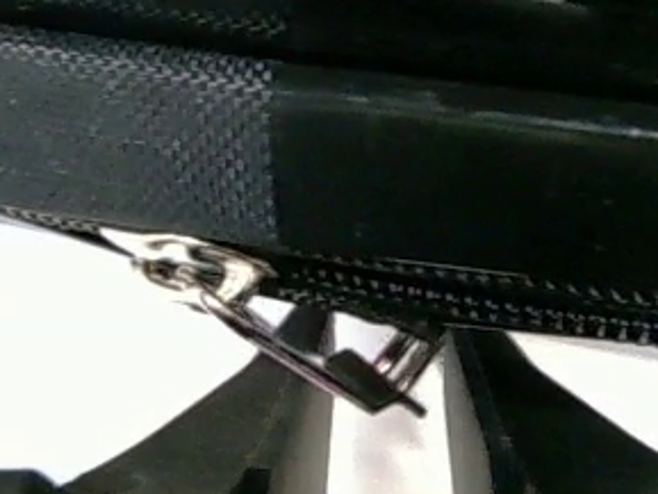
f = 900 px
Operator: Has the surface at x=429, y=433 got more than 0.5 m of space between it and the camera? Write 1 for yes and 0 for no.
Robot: 0
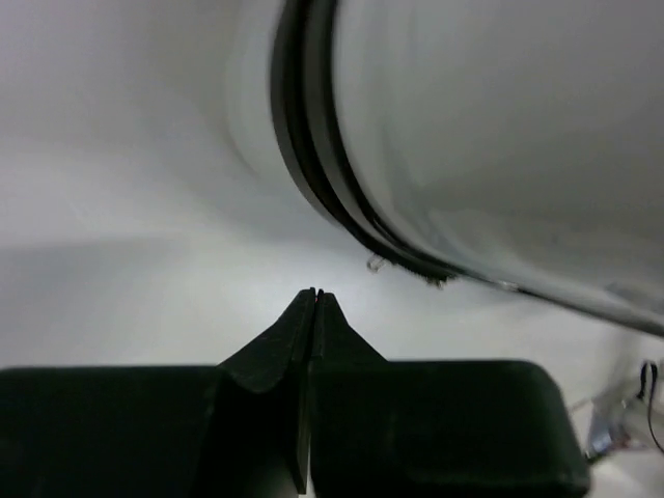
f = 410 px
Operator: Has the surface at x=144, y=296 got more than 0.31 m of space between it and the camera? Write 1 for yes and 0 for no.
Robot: 0
